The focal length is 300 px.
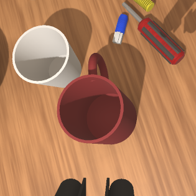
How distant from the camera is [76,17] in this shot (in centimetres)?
44.5

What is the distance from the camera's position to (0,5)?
1.584 ft

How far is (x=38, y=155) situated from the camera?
425mm

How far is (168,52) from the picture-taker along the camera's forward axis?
0.377 m

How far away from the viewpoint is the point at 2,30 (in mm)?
474

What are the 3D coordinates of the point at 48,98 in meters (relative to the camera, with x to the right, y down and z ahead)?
(-0.071, 0.000, 0.435)

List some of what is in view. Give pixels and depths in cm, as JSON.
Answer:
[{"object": "plug", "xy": [120, 29], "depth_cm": 41.0}, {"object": "cup", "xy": [45, 57], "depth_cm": 42.3}, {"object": "screwdriver", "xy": [158, 38], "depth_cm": 38.3}, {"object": "mug", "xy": [96, 107], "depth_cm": 41.0}]

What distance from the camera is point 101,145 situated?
404 mm

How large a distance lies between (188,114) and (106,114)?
0.355ft

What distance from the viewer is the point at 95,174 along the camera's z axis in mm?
400

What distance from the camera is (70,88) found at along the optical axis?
0.325 m

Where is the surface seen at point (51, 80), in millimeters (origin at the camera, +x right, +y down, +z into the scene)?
(-54, -21, 354)
